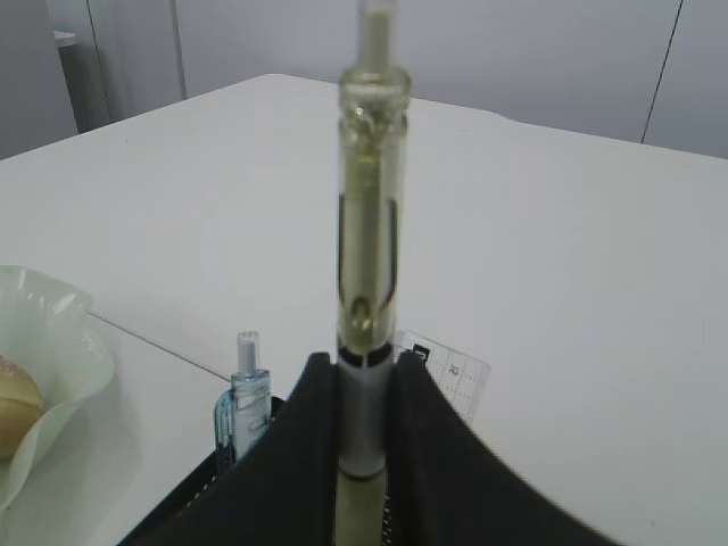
The camera is separated from point 586,271 by 448 millimeters.
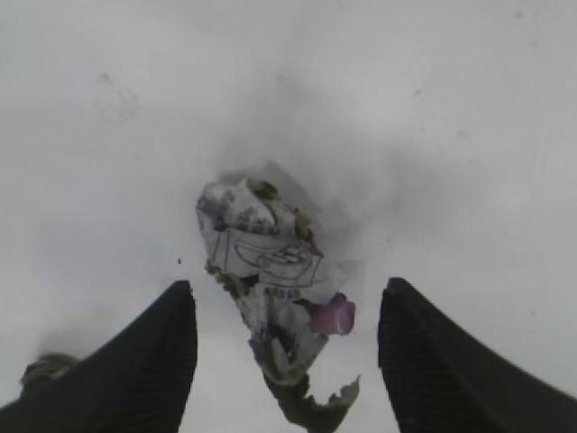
The camera is separated from point 399,281 by 115 millimeters.
